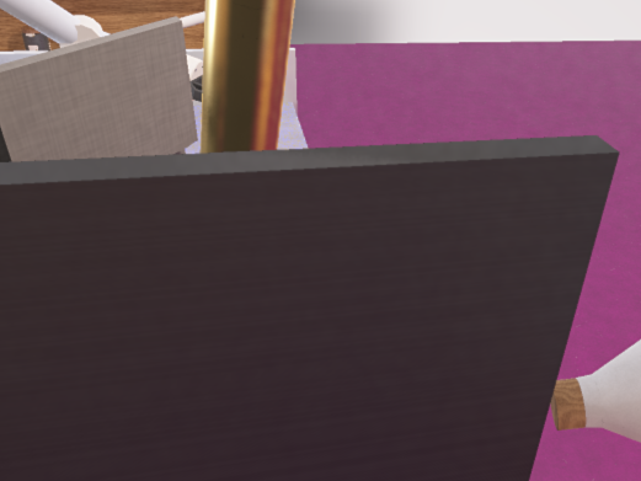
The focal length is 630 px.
the depth at the spot at column 185, row 299 (centimeters)? Reply in plain English. Answer: Close to 27.0 centimeters.
Find the distance between the spot at column 521, row 459 and the camera. Measure in centimeters. Reply in plain English. Answer: About 36.4 centimeters.
Give me the depth of the spot at column 156, row 42. Measure in centimeters. Reply in plain English. Answer: I'd estimate 69.4 centimeters.
Please verify whether the lens is less than 41 centimeters from the spot at column 97, row 302. True or false? Answer: True.
